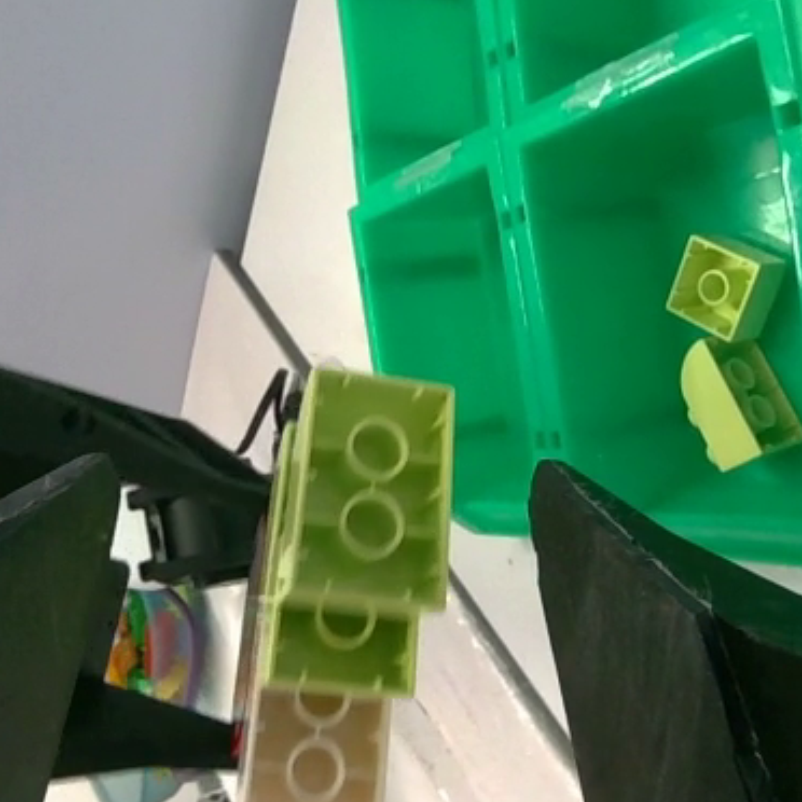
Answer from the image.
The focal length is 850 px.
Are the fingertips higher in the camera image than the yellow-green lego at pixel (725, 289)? no
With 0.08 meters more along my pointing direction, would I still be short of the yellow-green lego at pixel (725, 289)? yes
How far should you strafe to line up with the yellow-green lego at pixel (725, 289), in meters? 0.148 right
